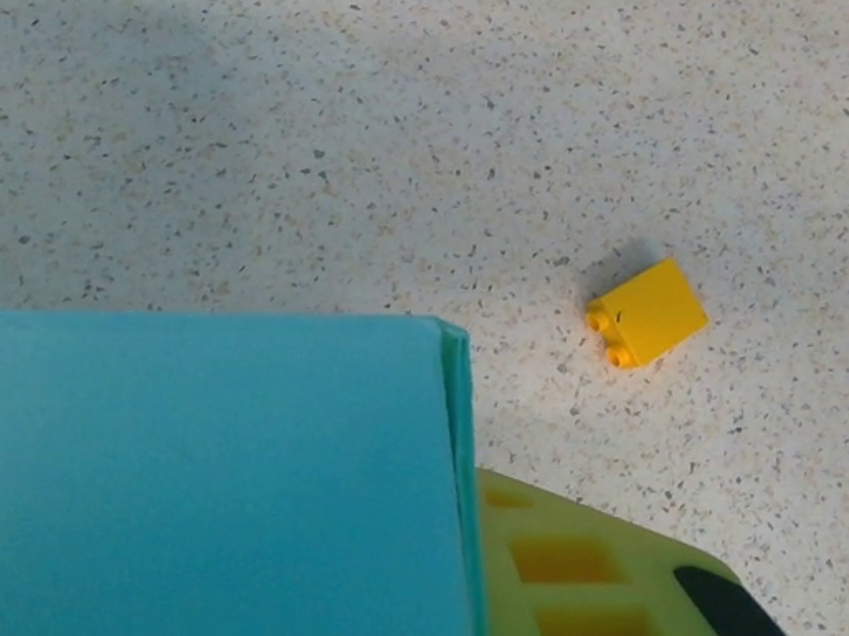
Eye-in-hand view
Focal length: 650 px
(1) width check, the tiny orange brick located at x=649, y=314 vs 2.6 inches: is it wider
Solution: no
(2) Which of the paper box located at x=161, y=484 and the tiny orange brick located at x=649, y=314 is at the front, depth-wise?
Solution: the paper box
